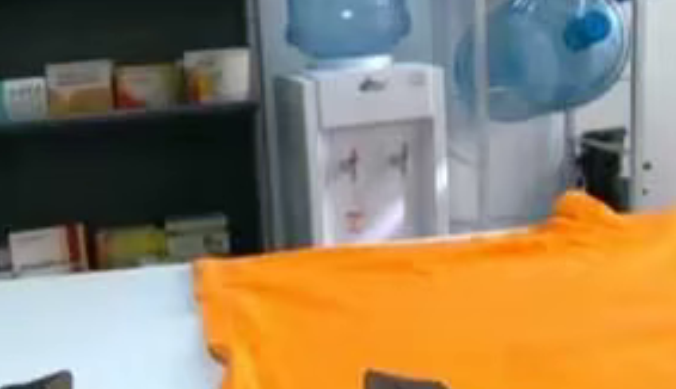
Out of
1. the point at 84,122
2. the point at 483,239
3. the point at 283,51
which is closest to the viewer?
the point at 483,239

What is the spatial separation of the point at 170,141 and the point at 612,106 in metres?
1.134

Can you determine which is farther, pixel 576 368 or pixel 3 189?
pixel 3 189

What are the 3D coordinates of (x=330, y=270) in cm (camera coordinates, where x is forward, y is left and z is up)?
(62.0, 0.8, -5.9)

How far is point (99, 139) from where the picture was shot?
1.849 m

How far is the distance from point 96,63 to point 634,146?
3.952 ft

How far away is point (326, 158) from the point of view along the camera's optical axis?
1632mm

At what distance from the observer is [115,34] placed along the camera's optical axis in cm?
183.1

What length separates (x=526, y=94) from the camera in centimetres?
173.4

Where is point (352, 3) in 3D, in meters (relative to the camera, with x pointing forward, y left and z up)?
(1.673, -0.023, 0.398)

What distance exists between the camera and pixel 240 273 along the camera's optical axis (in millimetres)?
620

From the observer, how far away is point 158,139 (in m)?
1.881

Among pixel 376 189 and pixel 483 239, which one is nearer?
pixel 483 239

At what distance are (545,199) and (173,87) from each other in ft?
3.323

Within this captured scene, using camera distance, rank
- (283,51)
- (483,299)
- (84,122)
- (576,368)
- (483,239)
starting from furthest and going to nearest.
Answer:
(283,51) > (84,122) > (483,239) > (483,299) > (576,368)

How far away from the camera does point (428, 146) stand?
1.690m

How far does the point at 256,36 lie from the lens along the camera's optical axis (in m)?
1.840

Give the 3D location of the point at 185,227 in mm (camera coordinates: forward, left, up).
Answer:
(1857, 369, -80)

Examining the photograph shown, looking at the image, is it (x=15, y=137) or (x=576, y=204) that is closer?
(x=576, y=204)

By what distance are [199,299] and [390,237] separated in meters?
1.210

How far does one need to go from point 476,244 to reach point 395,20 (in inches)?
44.48

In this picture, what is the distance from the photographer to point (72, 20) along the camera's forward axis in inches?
70.99

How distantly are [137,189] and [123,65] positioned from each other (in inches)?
12.00
